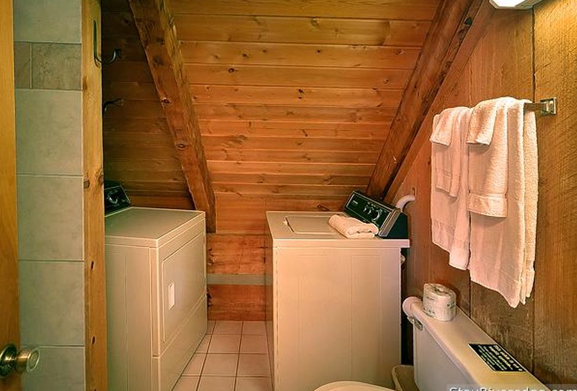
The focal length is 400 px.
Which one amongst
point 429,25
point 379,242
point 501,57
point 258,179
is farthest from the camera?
point 258,179

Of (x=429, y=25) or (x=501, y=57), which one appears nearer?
(x=501, y=57)

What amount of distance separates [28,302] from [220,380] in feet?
4.37

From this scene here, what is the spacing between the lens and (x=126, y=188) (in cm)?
292

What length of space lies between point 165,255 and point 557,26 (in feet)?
6.13

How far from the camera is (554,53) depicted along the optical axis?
3.89 ft

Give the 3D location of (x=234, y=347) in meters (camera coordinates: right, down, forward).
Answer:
(-0.38, 1.08, 2.79)

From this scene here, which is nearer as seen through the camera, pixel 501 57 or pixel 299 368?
pixel 501 57

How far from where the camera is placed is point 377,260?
2.12 metres

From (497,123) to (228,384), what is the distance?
2.00 meters

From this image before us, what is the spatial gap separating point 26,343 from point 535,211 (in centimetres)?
174

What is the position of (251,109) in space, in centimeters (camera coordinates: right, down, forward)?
(-21, -49, 225)

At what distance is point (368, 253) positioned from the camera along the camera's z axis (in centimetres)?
212

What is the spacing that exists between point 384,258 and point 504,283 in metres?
0.94

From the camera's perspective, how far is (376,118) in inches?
91.1

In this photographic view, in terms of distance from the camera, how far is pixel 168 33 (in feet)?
5.70

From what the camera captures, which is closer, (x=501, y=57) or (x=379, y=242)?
(x=501, y=57)

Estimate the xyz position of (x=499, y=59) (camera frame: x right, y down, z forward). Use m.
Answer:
(0.78, -0.50, 1.47)

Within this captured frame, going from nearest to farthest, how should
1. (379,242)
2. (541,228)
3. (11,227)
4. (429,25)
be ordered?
(11,227) < (541,228) < (429,25) < (379,242)

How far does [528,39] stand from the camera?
4.30 feet

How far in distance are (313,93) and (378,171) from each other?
2.60ft

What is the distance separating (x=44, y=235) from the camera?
54.2 inches

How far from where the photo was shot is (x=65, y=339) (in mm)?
1400
